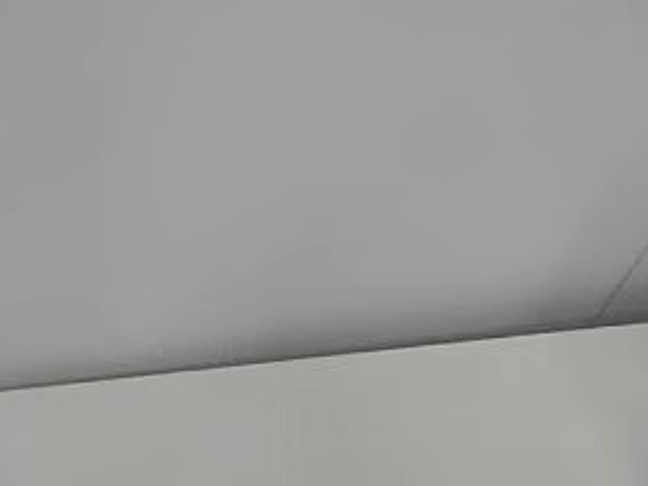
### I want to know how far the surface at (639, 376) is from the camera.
approx. 63.9 cm

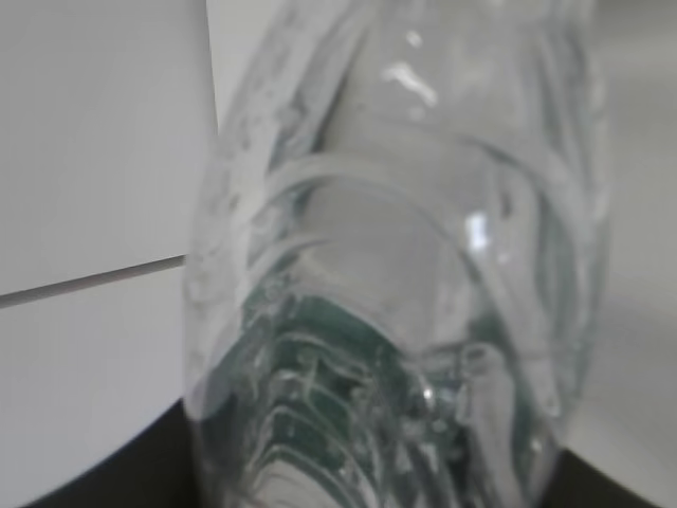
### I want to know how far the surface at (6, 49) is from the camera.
approx. 29.8 cm

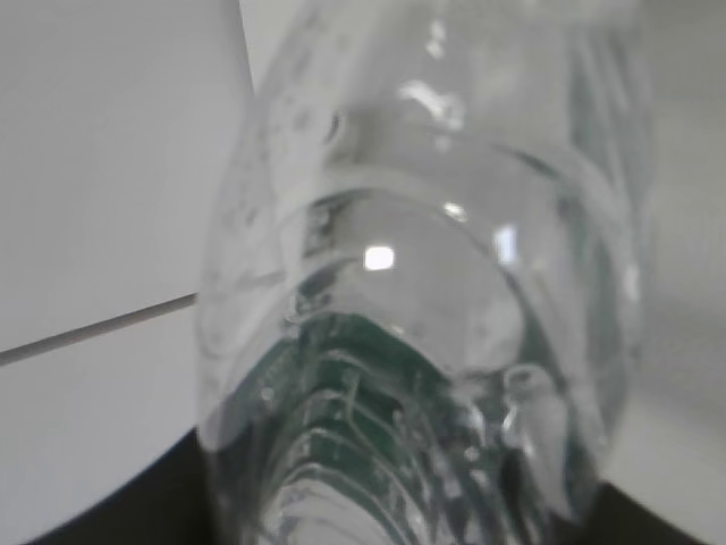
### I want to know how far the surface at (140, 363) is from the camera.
approx. 36.5 cm

